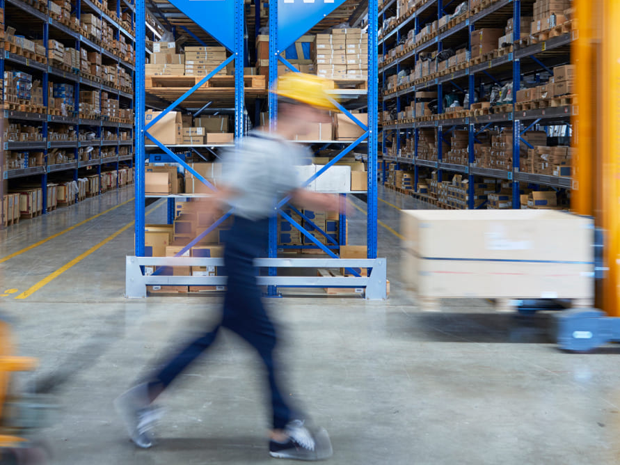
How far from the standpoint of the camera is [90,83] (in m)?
17.7

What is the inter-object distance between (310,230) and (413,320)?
2857 millimetres

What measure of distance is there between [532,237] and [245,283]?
254 cm

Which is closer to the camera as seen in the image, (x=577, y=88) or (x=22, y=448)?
(x=22, y=448)

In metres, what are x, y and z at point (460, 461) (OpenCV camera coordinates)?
(0.71, 1.08, 3.42)

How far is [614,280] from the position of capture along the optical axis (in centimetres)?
510

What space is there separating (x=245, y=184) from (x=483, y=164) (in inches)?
406

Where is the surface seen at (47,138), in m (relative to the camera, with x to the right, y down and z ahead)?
(-5.49, -1.96, 14.00)

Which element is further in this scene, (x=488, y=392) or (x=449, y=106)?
(x=449, y=106)

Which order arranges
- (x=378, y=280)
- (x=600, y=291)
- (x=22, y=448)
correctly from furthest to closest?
(x=378, y=280) > (x=600, y=291) > (x=22, y=448)

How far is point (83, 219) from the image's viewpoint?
13.1m

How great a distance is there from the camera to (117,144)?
22.4 meters

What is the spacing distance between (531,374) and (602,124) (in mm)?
1795

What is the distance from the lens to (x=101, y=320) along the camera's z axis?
5.84m

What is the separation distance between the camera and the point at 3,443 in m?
2.80

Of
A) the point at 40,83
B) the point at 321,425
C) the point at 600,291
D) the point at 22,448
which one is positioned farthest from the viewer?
the point at 40,83

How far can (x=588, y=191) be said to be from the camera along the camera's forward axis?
5256mm

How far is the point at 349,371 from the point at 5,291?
4011mm

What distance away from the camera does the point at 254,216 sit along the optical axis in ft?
10.3

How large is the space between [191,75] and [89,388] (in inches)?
146

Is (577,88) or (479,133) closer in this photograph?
(577,88)

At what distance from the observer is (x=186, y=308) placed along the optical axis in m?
6.34

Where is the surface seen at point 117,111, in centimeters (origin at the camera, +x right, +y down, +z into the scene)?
(-623, -391, 2183)
